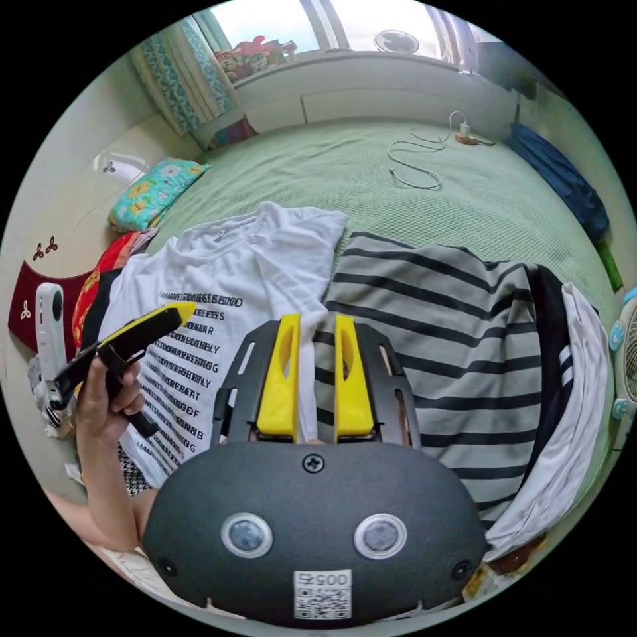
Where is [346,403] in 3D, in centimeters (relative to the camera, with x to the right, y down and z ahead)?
(1.0, 3.2, 6.7)

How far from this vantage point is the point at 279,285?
0.23 meters

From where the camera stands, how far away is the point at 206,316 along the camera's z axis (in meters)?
0.25

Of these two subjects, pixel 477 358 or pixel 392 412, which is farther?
pixel 477 358

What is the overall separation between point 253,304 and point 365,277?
147 mm

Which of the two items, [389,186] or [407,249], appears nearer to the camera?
[407,249]

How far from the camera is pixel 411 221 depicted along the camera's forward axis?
0.23 metres

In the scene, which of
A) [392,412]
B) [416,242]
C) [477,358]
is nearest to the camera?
[392,412]

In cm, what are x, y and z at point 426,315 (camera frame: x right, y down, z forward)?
(9.9, -0.6, 15.7)

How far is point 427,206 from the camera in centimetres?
24.0

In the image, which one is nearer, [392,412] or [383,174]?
[392,412]

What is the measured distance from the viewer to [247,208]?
1.119 ft

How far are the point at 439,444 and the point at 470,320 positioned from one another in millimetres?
118

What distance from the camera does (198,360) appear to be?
0.23 metres

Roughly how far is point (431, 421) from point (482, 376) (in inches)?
2.40

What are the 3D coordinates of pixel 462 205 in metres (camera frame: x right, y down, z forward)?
(0.251, -0.205, 0.232)

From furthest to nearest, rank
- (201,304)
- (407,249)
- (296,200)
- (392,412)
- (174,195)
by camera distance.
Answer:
(174,195) > (296,200) > (201,304) > (407,249) > (392,412)

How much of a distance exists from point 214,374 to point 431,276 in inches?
11.05

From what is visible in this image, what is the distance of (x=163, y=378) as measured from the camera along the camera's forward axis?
0.759 feet

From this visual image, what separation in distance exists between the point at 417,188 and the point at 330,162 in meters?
0.26

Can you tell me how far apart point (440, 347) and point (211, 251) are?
0.38 metres

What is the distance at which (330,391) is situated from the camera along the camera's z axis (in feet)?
0.49

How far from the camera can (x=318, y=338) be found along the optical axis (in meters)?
0.17
